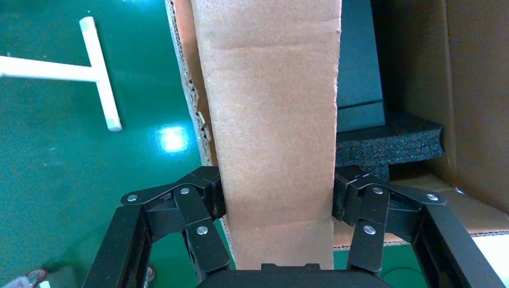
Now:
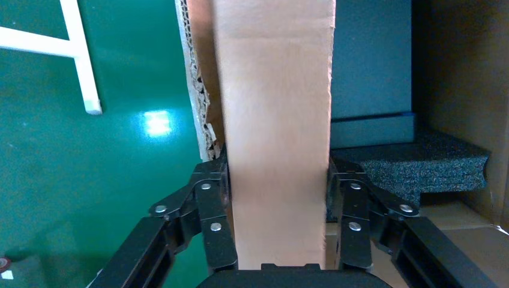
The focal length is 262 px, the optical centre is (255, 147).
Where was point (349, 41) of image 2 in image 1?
hidden
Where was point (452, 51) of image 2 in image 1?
[410, 45]
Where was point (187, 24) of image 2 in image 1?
[180, 46]
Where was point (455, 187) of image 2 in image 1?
[416, 157]
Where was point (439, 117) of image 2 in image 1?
[409, 103]
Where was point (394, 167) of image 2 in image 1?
[363, 144]
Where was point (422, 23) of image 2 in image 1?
[388, 24]
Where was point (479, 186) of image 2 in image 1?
[436, 155]
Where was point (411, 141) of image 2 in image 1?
[382, 125]
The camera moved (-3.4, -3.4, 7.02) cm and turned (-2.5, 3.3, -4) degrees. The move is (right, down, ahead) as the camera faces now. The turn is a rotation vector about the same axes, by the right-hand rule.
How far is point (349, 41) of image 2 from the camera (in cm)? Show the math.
Match in image 1: hidden, so can't triangulate
Depth ~ 37.7 cm
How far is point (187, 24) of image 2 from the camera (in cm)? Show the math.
Match in image 1: (180, 46)
Lens distortion: small
Without the rotation = (180, 46) rotated by (2.5, -3.3, 4) degrees = (170, 25)
Parallax in x = 170 - 187 = -17 px
Pixels from centre = 170 - 255 = -85 px
Depth = (focal length * move right - pixels from centre * move ahead) / parallax = (262 * (-3.4) - (-85) * 7.02) / (-17) = (-890.8 - (-596.7)) / (-17) = -294.1 / (-17) = 17.3 cm
